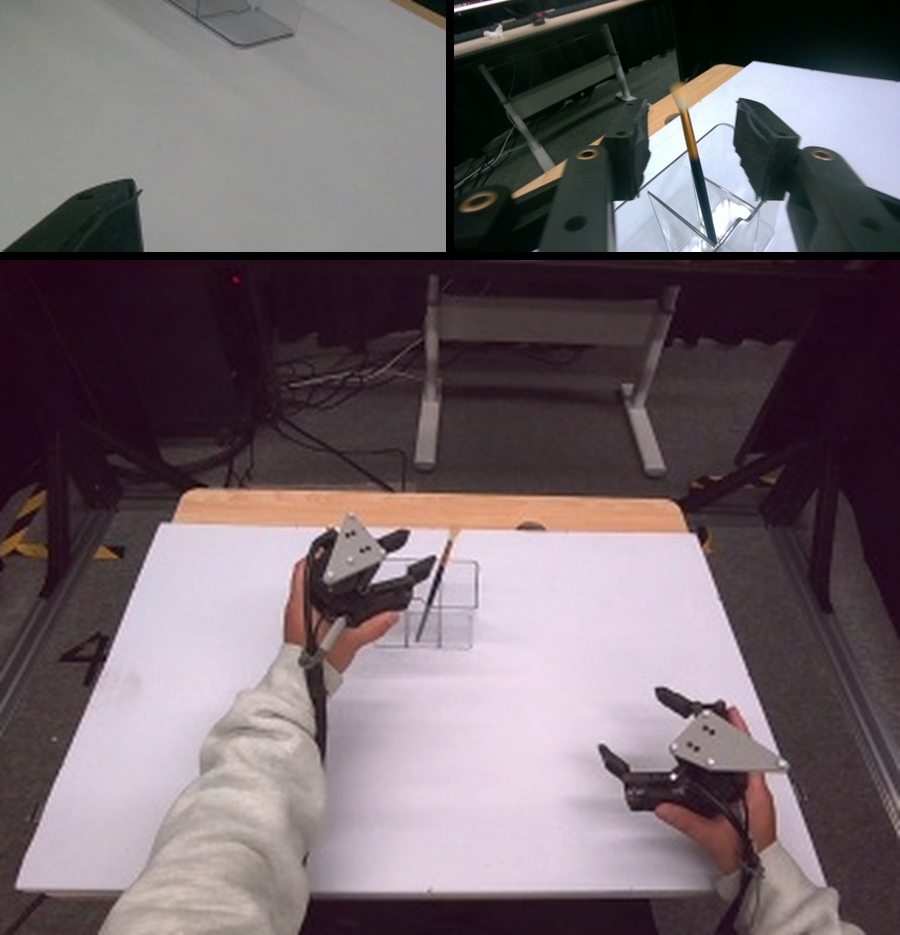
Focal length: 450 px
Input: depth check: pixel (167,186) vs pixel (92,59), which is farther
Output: Pixel (92,59).
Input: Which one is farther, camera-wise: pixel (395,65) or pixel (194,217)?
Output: Looks like pixel (395,65).
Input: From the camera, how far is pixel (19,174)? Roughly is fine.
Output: I'd estimate 19 centimeters.
